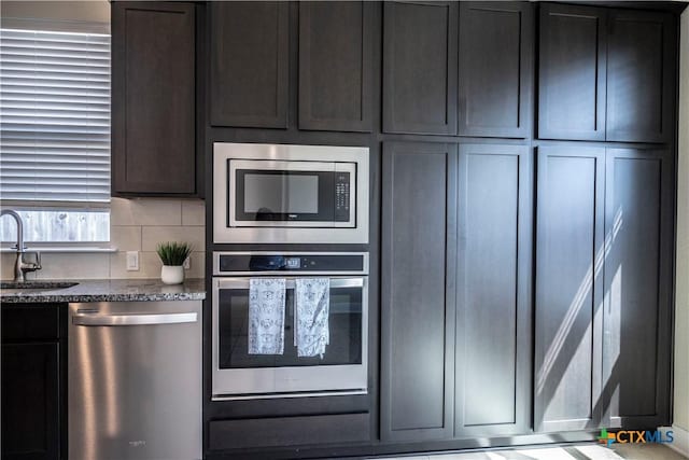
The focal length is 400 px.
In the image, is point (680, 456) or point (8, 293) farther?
point (680, 456)

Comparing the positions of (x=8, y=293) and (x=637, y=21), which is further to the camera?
(x=637, y=21)

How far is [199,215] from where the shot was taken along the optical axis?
265cm

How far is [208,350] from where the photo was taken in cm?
211

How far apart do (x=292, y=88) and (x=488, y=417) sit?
2164 mm

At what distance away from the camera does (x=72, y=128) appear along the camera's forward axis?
8.43ft

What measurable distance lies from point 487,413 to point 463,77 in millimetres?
1936

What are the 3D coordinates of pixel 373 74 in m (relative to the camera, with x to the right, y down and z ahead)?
(0.16, -0.86, 2.20)

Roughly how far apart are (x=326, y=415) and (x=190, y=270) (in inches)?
49.9

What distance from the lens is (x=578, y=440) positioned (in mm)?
2418

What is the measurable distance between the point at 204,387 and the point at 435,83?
6.82ft

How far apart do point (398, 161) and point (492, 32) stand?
0.93 m

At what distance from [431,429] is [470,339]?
1.82 feet

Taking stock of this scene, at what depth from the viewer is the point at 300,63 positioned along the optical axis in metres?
2.15

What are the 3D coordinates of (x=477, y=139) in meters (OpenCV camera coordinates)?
(0.76, -0.52, 2.29)

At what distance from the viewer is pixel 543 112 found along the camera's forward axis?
233 cm

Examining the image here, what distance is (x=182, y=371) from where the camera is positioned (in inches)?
81.7

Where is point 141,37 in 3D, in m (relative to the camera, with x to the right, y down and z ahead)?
(-1.14, -1.09, 2.25)

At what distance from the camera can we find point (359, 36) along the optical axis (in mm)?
2189

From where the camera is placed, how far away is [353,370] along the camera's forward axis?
2217 mm
